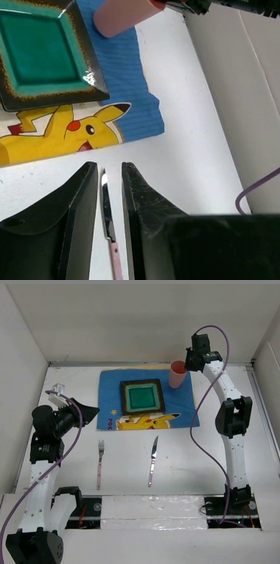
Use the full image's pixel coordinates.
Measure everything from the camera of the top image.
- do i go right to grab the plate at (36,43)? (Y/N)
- N
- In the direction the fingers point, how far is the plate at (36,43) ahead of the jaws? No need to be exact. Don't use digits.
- thirty-two centimetres
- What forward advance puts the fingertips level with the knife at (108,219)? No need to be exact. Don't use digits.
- ten centimetres
